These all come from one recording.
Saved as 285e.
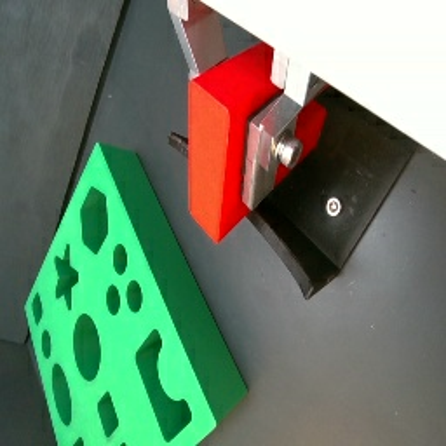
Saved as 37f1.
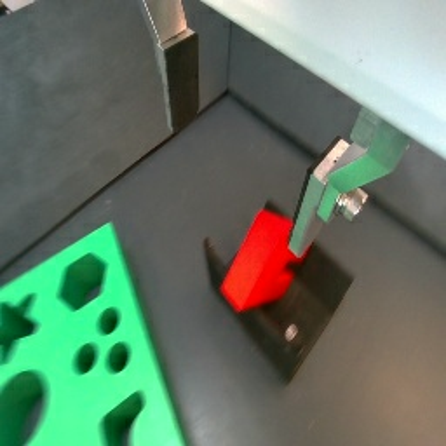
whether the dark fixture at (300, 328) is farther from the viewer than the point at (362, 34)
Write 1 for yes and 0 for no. 1
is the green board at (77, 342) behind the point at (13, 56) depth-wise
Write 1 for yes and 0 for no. 0
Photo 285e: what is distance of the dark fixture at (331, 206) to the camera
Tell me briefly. 18.9 centimetres, roughly.
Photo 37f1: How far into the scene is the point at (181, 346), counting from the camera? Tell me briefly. 30.4 centimetres or so.
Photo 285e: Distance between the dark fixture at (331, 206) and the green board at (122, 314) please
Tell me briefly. Roughly 19.3 centimetres in a straight line.
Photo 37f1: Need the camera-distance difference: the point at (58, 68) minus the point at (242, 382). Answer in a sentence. The point at (58, 68) sits 10.3 centimetres further back.
